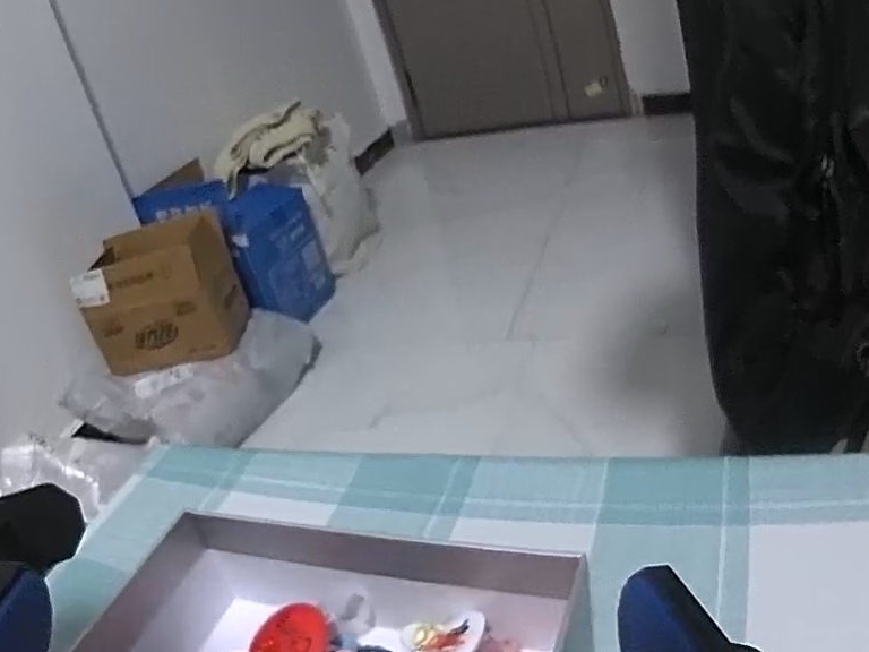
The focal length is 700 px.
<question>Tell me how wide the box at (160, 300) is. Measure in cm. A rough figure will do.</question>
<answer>29</answer>
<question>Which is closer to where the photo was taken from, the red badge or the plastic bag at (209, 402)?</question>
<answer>red badge</answer>
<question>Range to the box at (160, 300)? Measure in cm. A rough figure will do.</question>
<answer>120</answer>
